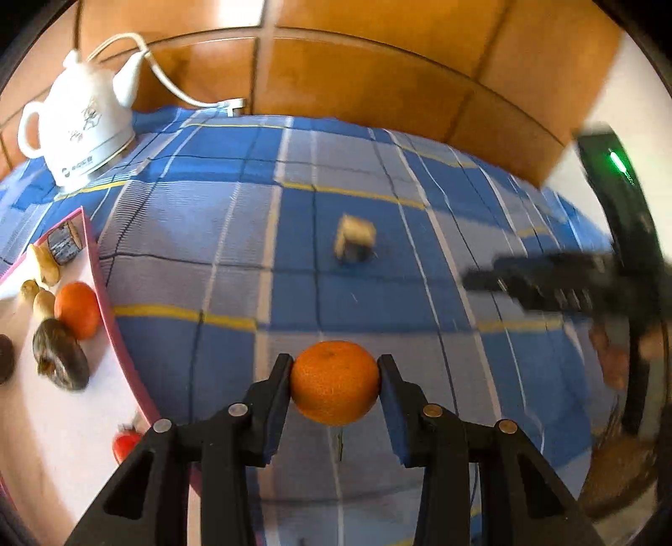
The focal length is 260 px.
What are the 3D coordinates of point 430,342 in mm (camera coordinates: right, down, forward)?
(74, 38, 184)

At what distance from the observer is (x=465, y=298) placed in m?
0.217

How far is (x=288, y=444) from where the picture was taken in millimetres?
123

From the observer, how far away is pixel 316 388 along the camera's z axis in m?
0.097

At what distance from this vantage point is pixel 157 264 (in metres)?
0.164

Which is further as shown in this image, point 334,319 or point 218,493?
point 334,319

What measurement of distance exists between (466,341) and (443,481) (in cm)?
16.7

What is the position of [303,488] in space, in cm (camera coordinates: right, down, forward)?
(-1.6, 10.6, 11.0)

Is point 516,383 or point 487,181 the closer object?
point 516,383

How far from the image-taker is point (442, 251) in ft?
0.806

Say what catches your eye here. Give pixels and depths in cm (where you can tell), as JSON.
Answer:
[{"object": "tangerine", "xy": [334, 382], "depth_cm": 9.7}, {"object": "pink-rimmed tray", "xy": [98, 269]}, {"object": "plaid tablecloth", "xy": [235, 235], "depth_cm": 19.8}]

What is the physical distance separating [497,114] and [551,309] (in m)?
0.531

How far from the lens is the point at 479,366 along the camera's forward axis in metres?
0.180

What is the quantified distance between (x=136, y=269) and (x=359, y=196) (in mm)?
226

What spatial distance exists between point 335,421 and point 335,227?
0.570 ft

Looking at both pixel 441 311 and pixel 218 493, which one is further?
pixel 441 311

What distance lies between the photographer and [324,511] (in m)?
0.104

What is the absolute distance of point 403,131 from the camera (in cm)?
42.3
